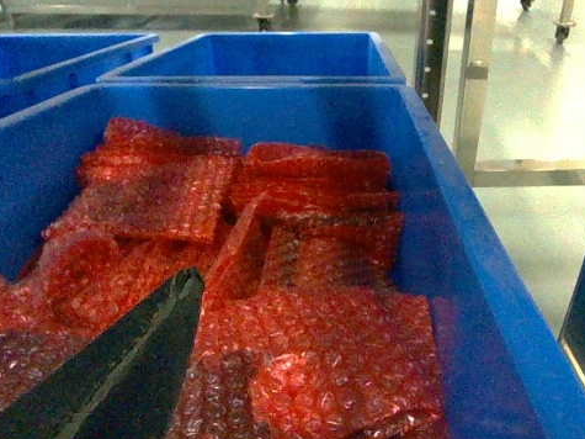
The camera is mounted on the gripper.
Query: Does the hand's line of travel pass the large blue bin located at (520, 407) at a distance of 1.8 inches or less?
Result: no
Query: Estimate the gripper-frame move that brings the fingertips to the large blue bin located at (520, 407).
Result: right: 1.6 inches, down: 2.5 inches, forward: 0.7 inches
